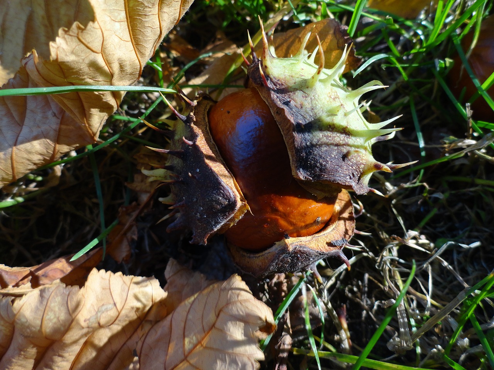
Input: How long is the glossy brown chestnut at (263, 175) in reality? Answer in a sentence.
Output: The object referred to as the glossy brown chestnut at (263, 175) is roughly 3 cm long.
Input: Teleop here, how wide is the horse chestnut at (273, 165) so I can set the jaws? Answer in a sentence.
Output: The real width of the horse chestnut at (273, 165) is roughly 5 cm.
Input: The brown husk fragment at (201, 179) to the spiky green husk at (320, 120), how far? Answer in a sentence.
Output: Between the brown husk fragment at (201, 179) and the spiky green husk at (320, 120), the distance is 3 cm.
